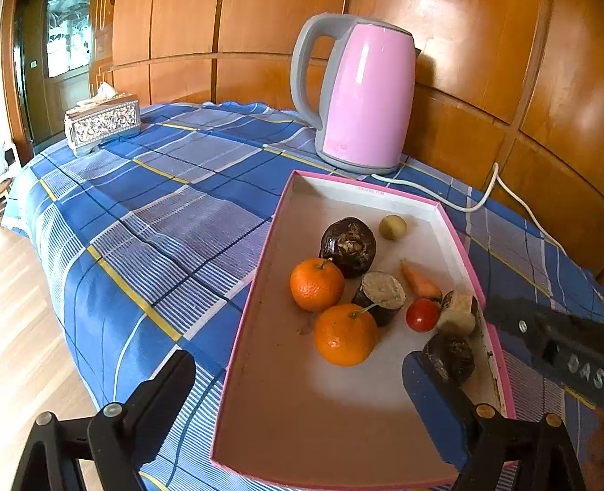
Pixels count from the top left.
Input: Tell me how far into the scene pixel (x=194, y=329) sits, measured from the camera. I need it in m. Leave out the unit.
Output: 0.177
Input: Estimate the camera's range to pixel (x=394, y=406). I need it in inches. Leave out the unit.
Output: 5.9
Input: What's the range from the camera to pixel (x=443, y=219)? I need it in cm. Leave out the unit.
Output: 29.1
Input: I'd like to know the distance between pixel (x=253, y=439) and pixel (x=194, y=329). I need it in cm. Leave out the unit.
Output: 8.8
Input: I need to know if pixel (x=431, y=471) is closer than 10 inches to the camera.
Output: yes
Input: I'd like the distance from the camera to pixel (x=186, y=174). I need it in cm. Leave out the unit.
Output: 35.8
